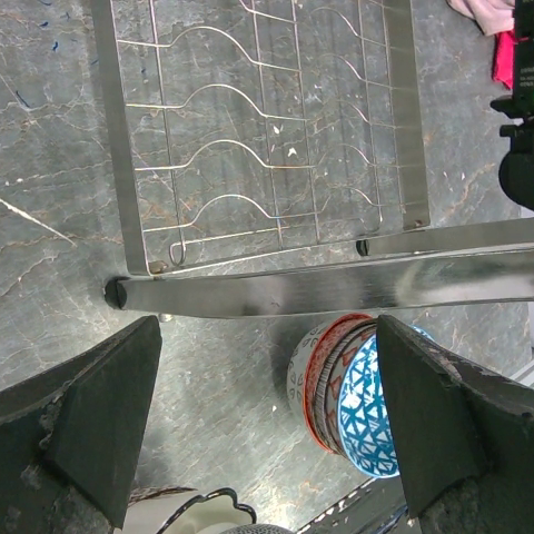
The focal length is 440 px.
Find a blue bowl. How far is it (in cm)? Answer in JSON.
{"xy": [363, 422], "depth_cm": 30.5}
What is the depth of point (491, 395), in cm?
7.9
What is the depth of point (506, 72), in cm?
66.3
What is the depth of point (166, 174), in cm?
32.2
